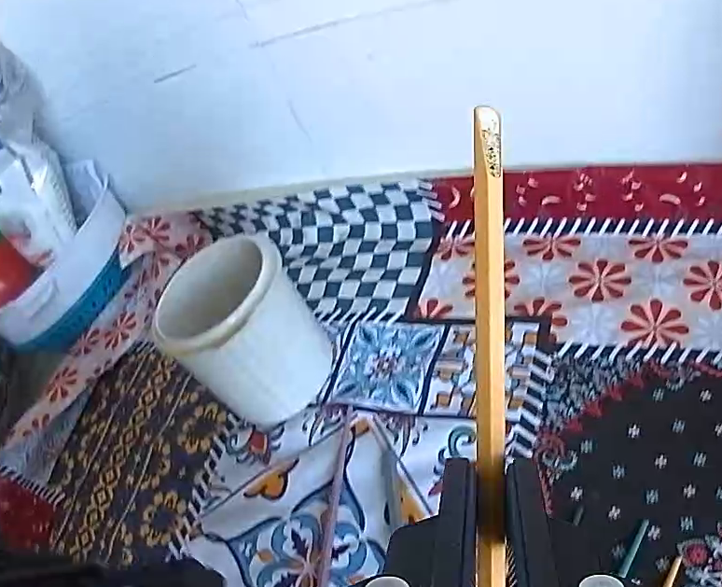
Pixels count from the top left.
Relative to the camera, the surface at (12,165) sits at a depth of 41.9 cm.
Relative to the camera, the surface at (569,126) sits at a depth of 33.8 cm.
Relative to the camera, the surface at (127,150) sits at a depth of 52.4 cm.
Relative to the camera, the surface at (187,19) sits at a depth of 38.2 cm.
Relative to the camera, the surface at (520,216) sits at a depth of 39.3 cm.
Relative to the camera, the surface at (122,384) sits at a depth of 47.5 cm.
